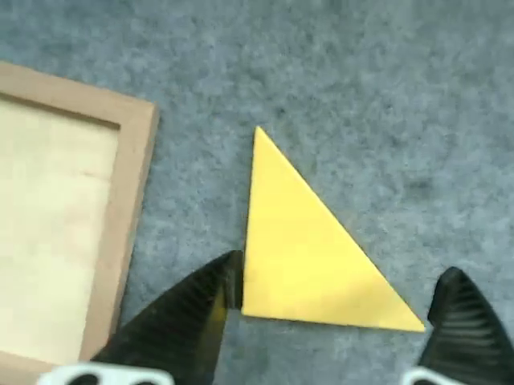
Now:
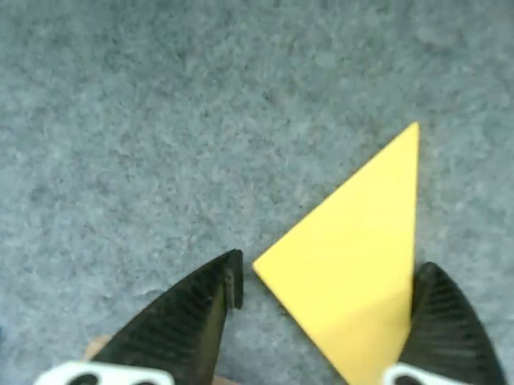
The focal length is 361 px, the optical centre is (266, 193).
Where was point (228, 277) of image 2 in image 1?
on the gripper
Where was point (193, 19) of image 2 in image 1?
out of view
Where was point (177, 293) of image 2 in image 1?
on the gripper
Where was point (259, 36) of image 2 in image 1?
out of view
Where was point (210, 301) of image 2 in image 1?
on the gripper
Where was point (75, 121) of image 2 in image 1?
out of view
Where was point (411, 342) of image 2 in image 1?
on the gripper
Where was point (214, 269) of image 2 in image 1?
on the gripper
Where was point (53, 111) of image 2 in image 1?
out of view
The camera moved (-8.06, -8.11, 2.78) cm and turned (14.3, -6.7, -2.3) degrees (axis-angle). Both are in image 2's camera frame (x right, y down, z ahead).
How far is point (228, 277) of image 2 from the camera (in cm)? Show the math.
In image 1: it moves with the camera, so can't triangulate
Depth by eye ≈ 10.8 cm
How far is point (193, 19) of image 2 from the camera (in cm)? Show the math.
In image 1: out of view, so can't triangulate
Depth by eye ≈ 13.6 cm
